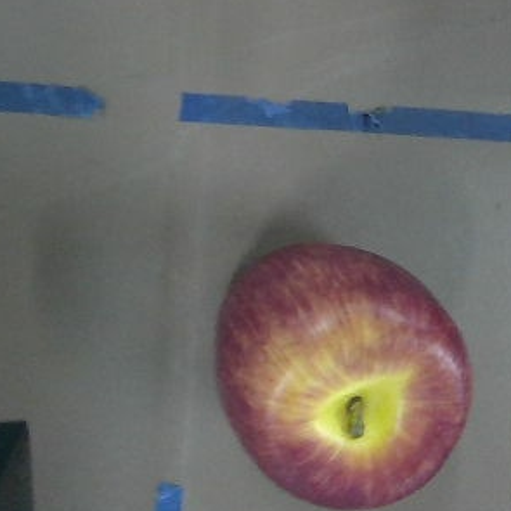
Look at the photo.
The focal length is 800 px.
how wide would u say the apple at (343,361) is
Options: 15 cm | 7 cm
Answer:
7 cm
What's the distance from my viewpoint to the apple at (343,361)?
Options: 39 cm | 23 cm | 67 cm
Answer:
23 cm
